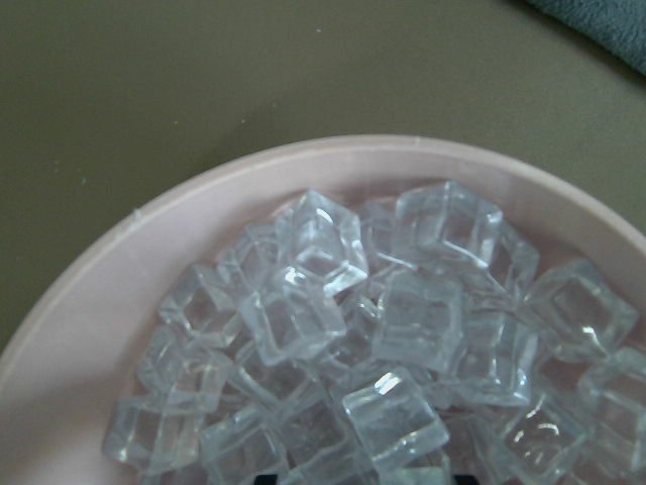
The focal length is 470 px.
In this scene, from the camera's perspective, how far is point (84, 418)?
0.478ft

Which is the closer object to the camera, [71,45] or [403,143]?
[403,143]

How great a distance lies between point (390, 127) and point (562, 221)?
103 mm

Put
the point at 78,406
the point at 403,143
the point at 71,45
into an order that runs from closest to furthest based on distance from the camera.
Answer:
1. the point at 403,143
2. the point at 78,406
3. the point at 71,45

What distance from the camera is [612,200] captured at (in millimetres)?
218

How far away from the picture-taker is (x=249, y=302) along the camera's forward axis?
0.157m

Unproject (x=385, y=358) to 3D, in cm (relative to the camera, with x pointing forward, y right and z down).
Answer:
(15.9, 2.1, 4.0)

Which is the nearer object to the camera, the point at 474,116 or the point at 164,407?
the point at 164,407

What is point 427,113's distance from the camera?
0.215m

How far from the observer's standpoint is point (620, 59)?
0.221 meters

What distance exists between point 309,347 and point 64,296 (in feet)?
0.252

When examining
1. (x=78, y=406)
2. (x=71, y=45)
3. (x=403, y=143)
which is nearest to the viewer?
(x=403, y=143)

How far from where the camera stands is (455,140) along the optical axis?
21.5 cm

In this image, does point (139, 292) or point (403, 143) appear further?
point (139, 292)

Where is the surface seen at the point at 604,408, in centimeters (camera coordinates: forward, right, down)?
(14.7, 8.8, 5.3)

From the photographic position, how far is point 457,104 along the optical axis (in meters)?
0.216

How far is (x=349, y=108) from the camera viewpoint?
0.213 metres

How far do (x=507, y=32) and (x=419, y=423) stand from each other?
17.9cm

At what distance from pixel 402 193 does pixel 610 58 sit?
15.1cm

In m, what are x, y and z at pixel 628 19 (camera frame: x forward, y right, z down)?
(0.209, 0.137, -0.100)

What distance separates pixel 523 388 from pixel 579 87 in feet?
0.487

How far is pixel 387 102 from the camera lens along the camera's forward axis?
214 mm

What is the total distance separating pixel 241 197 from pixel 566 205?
88mm
